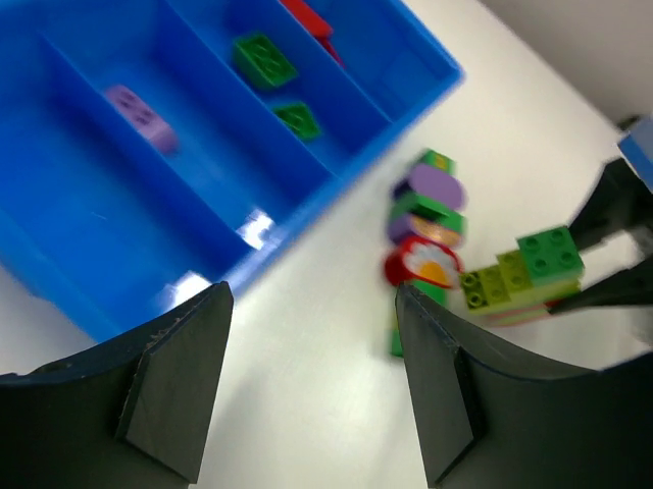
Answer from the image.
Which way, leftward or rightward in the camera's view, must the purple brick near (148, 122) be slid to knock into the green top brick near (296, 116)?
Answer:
Rightward.
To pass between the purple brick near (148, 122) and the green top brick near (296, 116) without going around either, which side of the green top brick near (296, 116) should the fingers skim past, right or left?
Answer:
Left.
